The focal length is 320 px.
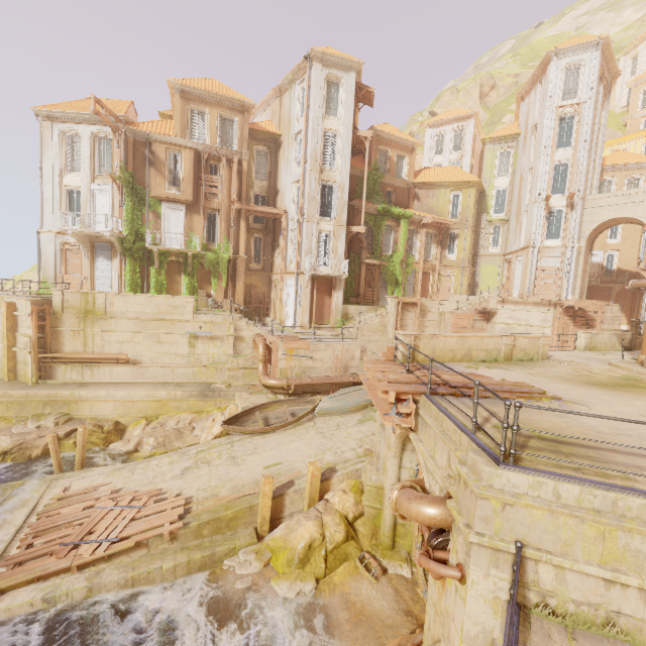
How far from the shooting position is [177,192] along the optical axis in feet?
81.6

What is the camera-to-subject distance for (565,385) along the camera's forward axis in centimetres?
1038

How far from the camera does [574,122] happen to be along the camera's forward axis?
27.0 meters

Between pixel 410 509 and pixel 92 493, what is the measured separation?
1367 centimetres

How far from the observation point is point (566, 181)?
27578mm

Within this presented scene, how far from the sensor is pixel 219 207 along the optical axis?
86.7 ft

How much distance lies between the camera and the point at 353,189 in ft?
102

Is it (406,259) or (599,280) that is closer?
(406,259)

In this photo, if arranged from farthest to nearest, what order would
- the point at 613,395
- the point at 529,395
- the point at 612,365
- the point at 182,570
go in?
the point at 612,365, the point at 182,570, the point at 613,395, the point at 529,395

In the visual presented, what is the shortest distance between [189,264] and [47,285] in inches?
401

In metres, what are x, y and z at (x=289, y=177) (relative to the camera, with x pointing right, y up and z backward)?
(-2.88, 12.40, -27.47)

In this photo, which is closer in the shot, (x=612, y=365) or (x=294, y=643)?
(x=294, y=643)

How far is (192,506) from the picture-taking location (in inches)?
474

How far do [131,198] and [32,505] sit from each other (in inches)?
787

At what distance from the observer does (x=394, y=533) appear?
11117mm

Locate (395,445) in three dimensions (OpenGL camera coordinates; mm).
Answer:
(2336, -3969, -10453)

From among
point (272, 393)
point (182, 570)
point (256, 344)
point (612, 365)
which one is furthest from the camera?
point (256, 344)

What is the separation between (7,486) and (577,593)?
20030 millimetres

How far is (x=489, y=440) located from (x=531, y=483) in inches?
46.1

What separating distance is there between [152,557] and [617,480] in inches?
489

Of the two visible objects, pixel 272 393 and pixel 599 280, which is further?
pixel 599 280

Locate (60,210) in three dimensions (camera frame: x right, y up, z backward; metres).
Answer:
(-19.38, 8.30, -23.81)

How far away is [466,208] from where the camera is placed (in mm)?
32625
